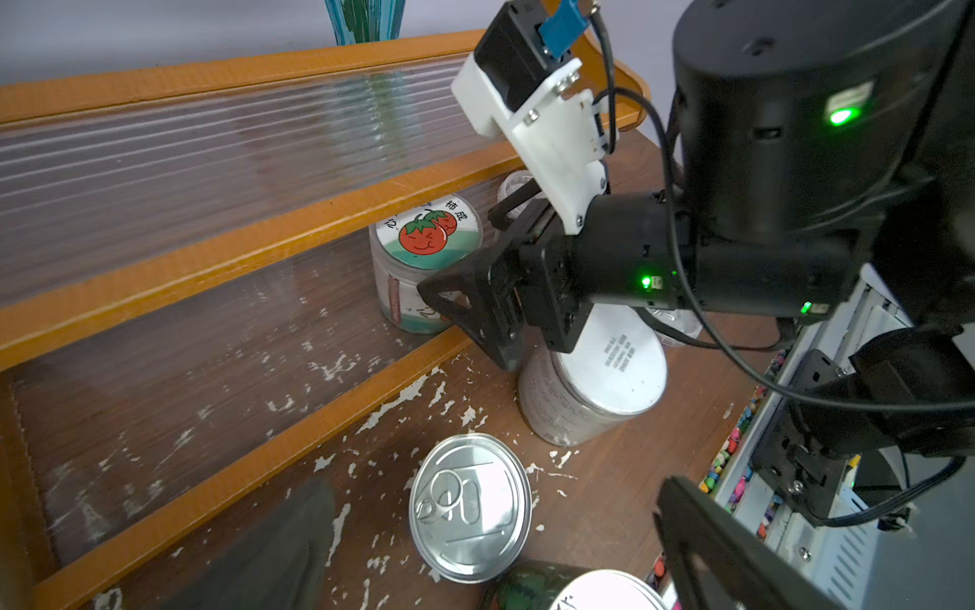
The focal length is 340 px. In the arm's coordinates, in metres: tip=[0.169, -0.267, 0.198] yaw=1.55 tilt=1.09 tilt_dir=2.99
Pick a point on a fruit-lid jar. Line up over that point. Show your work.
Fruit-lid jar: pixel (426, 235)
Spot straight below the gripper: (441, 525)
Error right in the picture ~ -0.028 m
Error up in the picture ~ 0.165 m
Picture right, in the arm's axes = (cos(yaw), sin(yaw)) = (cos(1.55), sin(1.55)) = (0.021, 1.000)
Picture up, in the arm's axes = (-sin(yaw), cos(yaw)) = (-1.000, 0.021)
Move = error right * picture right + error up * picture up = -0.028 * (0.021, 1.000) + 0.165 * (-1.000, 0.021) = (-0.166, -0.025) m
Goal = tip + move = (0.169, -0.267) + (-0.166, -0.025) = (0.003, -0.292) m
Distance to move = sqrt((-0.166)**2 + (-0.025)**2) = 0.168 m
Already lined up (within 0.02 m)? 0.168 >= 0.02, so no
